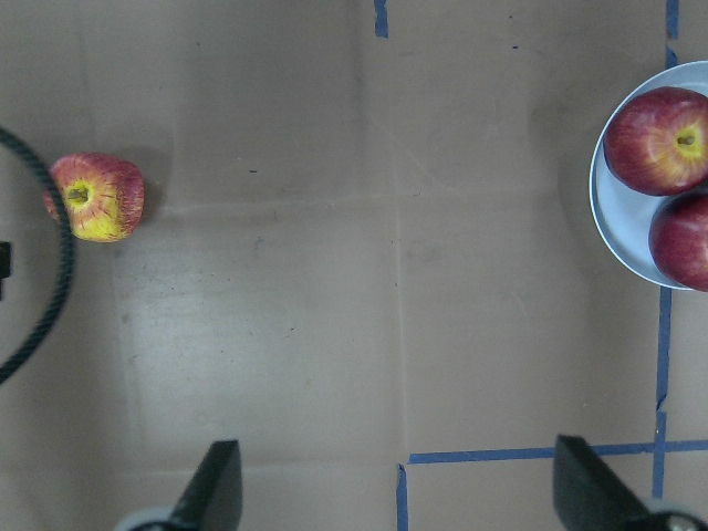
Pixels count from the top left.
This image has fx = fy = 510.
What's the camera depth reading for the spot at 522,441?
Answer: 18.6 in.
the depth at the spot at 625,31?
Answer: 16.3 in.
Tell me the distance between the spot at 625,31 and the spot at 305,170.
Answer: 11.2 in.
From the spot at 29,49, how far is the spot at 364,86?
Answer: 11.1 in.
Need depth of the spot at 364,86 from the camera.
Answer: 16.7 in.
From this vantage point, how far off is the spot at 293,393?
Answer: 18.4 in.
Depth to the spot at 29,49, please.
Answer: 16.7 in.
